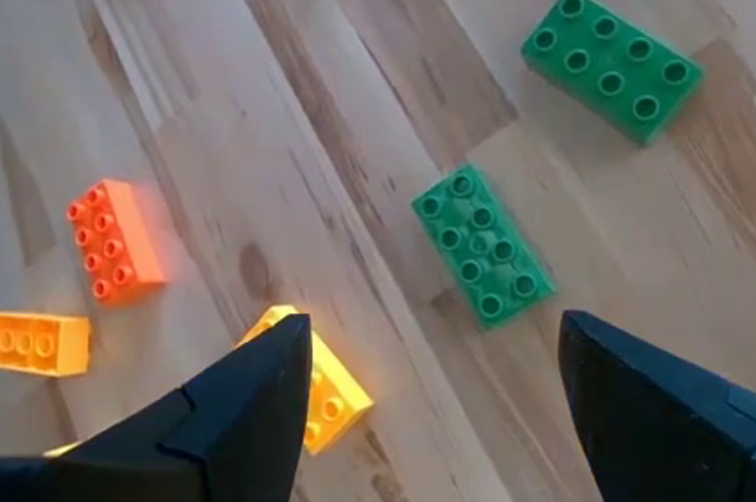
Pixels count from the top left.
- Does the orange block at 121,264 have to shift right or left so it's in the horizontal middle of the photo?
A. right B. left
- A
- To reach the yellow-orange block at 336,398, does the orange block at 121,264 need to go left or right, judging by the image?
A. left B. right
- B
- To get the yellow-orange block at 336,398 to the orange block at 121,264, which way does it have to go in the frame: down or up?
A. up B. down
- A
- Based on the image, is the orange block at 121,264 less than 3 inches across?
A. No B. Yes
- B
